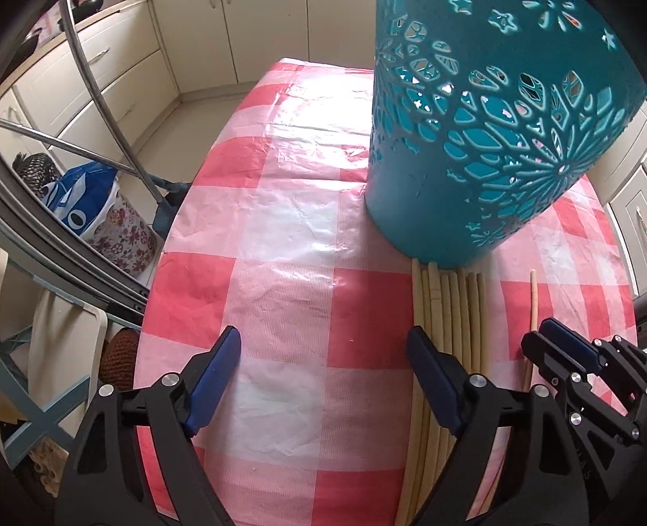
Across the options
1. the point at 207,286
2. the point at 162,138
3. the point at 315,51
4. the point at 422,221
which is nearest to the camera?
the point at 422,221

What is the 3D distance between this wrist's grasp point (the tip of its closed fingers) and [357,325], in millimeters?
20

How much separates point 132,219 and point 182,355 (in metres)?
0.603

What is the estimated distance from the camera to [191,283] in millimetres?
132

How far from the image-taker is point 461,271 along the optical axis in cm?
13.7

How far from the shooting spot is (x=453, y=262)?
0.429 ft

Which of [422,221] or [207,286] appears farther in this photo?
[207,286]

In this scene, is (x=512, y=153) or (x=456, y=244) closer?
(x=512, y=153)

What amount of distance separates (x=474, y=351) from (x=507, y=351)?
0.093 ft

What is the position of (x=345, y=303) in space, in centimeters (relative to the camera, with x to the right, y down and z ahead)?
(1.3, 2.1, 13.0)

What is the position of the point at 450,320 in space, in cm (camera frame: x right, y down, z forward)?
(7.3, 3.2, 12.6)

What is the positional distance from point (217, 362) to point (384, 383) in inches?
3.13

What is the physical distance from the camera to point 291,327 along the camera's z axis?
124mm

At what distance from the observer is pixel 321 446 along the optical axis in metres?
0.097

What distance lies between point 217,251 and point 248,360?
0.067 metres

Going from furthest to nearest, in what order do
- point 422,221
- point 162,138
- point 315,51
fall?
point 162,138, point 315,51, point 422,221

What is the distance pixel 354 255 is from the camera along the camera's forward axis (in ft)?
0.469

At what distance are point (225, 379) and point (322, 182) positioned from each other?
5.34 inches

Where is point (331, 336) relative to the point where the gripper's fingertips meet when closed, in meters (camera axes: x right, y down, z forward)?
(0.005, 0.002, -0.008)

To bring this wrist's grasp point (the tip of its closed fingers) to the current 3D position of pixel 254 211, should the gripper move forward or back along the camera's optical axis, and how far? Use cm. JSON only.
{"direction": "forward", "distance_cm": 2.5}

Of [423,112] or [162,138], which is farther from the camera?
[162,138]

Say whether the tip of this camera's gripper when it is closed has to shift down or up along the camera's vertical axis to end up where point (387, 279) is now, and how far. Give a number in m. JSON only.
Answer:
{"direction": "up", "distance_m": 0.025}

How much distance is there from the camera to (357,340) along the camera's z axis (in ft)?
0.399

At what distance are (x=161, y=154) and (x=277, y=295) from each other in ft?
3.650

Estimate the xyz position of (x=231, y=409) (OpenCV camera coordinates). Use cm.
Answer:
(-4.5, 7.3, 10.3)

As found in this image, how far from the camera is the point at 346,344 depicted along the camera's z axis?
0.121 m

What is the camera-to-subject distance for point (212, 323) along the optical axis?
0.122 m
